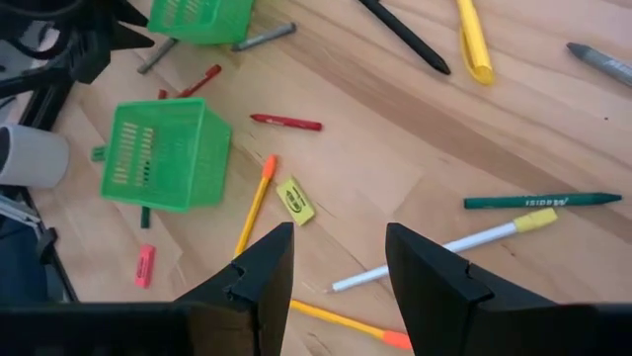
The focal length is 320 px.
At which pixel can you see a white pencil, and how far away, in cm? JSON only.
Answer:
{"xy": [480, 238], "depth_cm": 22.9}

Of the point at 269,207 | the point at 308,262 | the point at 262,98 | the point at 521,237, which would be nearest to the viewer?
the point at 521,237

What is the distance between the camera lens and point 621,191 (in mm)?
200

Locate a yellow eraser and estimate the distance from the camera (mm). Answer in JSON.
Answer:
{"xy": [294, 201], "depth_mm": 306}

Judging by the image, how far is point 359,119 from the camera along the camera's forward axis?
29.1 centimetres

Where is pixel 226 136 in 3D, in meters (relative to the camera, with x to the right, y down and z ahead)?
(-0.094, -0.048, 0.352)

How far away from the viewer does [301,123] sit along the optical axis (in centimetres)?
31.5

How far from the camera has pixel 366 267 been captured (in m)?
0.270

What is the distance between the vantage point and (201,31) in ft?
1.147

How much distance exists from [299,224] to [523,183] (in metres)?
0.182

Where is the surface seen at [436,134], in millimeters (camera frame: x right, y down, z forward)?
(100, -37, 258)

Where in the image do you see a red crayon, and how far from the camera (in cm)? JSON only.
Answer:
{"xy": [286, 123], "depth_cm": 32.4}

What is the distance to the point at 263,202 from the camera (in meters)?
0.329

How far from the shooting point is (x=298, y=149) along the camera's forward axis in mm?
318

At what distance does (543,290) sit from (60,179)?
659 millimetres

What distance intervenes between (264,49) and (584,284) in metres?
0.347

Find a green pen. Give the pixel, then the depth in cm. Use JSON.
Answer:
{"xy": [543, 201], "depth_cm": 21.4}

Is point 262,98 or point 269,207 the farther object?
point 262,98

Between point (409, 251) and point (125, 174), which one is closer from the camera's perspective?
point (409, 251)

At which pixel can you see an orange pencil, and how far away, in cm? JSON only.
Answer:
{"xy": [255, 207], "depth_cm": 32.5}

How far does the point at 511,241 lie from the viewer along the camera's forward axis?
0.735ft

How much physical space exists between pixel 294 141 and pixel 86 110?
414 millimetres
